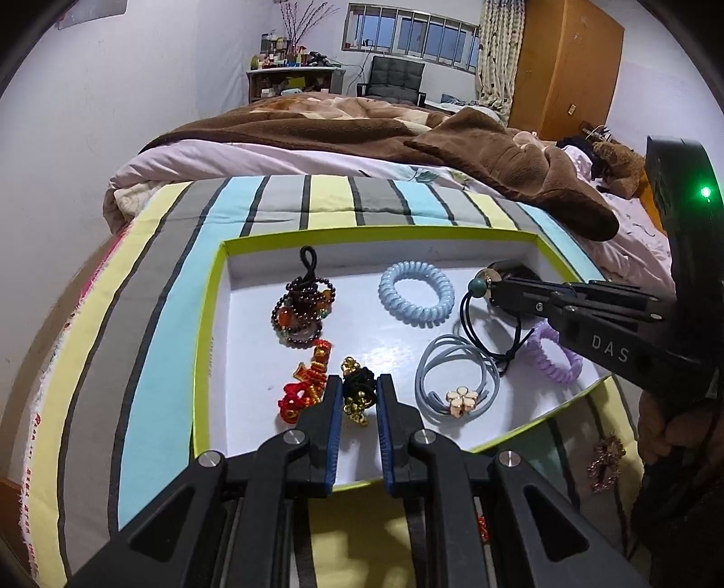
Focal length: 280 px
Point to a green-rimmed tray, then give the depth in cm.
(213, 290), 14 centimeters
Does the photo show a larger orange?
No.
